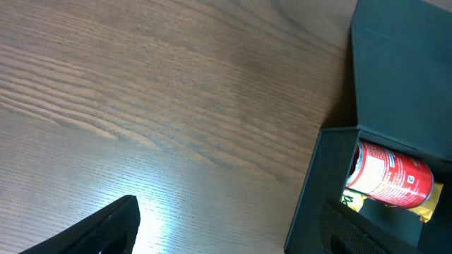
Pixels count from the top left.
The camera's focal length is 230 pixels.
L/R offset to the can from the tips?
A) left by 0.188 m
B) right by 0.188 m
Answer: B
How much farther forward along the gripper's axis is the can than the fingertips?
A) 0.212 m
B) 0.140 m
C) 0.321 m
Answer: B
